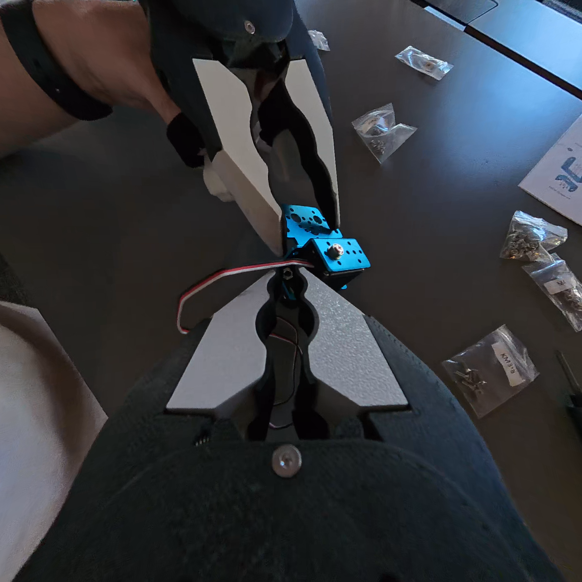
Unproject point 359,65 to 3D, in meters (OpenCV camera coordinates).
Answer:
(0.083, -0.272, 0.294)

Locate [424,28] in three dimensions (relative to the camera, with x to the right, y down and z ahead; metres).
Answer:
(0.182, -0.356, 0.331)

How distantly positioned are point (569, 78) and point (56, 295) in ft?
2.000

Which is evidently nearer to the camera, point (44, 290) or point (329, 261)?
point (329, 261)

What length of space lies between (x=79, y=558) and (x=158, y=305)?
156 mm

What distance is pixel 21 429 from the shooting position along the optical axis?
12.9cm

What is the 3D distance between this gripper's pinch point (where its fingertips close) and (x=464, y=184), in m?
0.213

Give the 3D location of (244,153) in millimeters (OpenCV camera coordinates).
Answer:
(-24, -71, 127)

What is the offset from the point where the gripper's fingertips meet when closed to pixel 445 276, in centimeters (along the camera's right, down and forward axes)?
(13.0, 0.1, 4.9)

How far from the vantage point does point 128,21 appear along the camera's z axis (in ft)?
0.444

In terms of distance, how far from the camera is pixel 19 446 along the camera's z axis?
4.95 inches

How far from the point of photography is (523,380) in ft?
0.575

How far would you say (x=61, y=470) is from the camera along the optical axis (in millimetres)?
138

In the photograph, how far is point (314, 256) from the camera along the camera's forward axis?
144 mm

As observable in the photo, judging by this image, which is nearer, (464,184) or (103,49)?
(103,49)

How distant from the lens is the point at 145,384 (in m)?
0.071

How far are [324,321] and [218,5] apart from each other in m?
0.156

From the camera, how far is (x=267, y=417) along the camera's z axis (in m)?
0.158

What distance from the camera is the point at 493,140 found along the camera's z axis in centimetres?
26.4

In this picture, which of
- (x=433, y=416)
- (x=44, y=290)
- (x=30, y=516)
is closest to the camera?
(x=433, y=416)

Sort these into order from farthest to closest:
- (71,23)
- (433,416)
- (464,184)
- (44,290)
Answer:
1. (464,184)
2. (44,290)
3. (71,23)
4. (433,416)

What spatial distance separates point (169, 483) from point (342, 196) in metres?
0.228

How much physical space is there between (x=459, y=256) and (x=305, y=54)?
18.8 centimetres

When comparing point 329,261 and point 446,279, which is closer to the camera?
point 329,261

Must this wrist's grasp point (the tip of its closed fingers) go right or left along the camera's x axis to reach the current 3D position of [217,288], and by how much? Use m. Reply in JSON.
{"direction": "left", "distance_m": 0.055}

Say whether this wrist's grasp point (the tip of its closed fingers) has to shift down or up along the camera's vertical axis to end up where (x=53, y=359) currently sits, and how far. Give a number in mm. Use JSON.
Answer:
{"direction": "down", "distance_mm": 59}

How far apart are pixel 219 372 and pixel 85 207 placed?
217 mm
